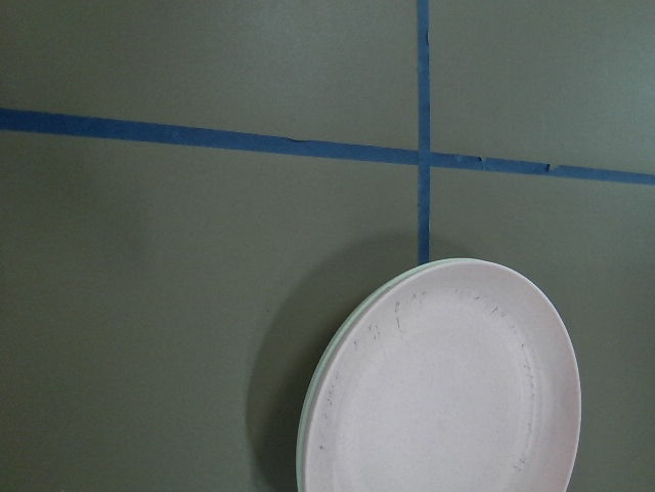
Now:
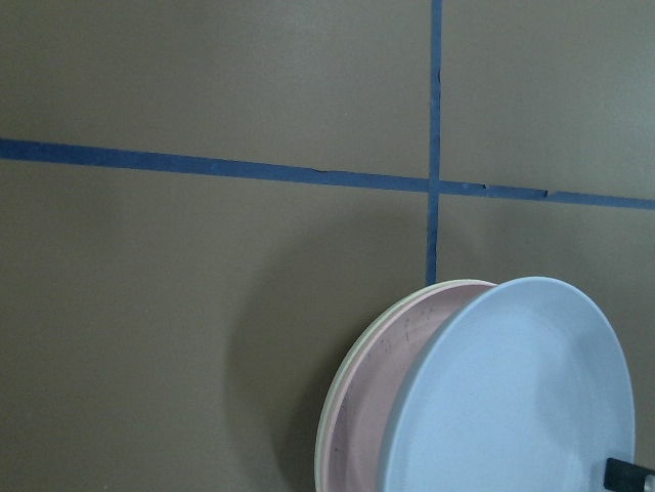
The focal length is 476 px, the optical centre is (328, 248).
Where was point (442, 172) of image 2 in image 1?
[433, 143]
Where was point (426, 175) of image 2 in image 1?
[415, 146]
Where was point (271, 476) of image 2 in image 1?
[249, 476]
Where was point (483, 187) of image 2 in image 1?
[479, 159]
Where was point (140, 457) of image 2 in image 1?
[99, 458]
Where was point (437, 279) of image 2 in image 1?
[430, 258]
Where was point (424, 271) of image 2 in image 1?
[415, 250]
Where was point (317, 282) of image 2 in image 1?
[296, 263]
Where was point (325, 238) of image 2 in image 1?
[305, 214]
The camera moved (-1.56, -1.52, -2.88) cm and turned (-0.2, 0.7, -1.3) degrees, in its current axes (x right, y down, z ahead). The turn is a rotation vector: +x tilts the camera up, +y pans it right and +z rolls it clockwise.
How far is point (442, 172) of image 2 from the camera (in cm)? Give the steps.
In image 1: (433, 143)
Lens distortion: small
Corrected for the turn = (433, 143) rotated by (0.2, -0.7, 1.3) degrees = (429, 144)
Parallax in y = 144 − 172 = -28 px
Pixels from centre = 144 − 248 = -104 px
Depth = (focal length × move down − pixels from centre × move ahead) / parallax = (476 × (-1.52) − (-104) × (-2.88)) / (-28) = (-723.52 − 299.52) / (-28) = -1023.04 / (-28) = 36.5 cm
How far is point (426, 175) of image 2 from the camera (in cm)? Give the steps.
In image 1: (415, 146)
Lens distortion: small
Corrected for the turn = (415, 146) rotated by (0.2, -0.7, 1.3) degrees = (411, 146)
Parallax in y = 146 − 175 = -29 px
Pixels from centre = 146 − 248 = -102 px
Depth = (focal length × move down − pixels from centre × move ahead) / parallax = (476 × (-1.52) − (-102) × (-2.88)) / (-29) = (-723.52 − 293.76) / (-29) = -1017.28 / (-29) = 35.1 cm
